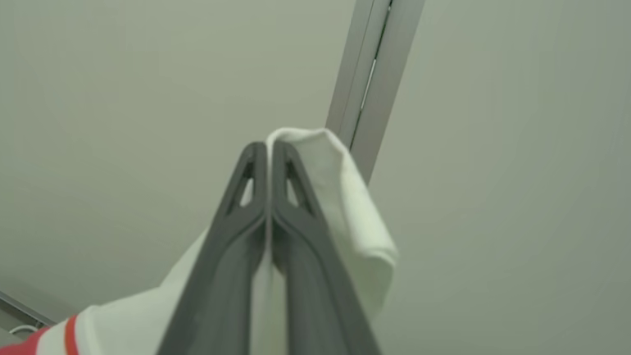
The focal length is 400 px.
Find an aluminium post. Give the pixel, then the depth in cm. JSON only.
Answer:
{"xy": [403, 29], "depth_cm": 46.2}

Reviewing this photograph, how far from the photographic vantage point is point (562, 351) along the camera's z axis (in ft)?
1.744

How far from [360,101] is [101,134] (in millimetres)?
406

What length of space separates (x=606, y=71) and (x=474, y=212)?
204mm

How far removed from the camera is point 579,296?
0.505 m

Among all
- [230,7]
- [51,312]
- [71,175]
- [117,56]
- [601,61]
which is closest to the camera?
[601,61]

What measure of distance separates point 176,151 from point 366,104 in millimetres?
284

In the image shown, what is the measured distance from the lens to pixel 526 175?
479 mm

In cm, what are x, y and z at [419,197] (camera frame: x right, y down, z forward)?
(12.7, 2.3, 51.8)

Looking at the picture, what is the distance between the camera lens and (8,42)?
1.913 ft

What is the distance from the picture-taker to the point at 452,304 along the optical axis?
0.550m

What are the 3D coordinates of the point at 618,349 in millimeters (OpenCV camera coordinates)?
(352, 200, 513)

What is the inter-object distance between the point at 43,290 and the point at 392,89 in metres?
0.743

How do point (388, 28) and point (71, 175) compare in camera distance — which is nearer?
point (388, 28)

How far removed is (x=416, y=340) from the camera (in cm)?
58.0

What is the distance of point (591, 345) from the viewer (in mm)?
520

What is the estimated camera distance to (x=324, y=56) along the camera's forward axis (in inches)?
19.14

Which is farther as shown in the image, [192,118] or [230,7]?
[192,118]
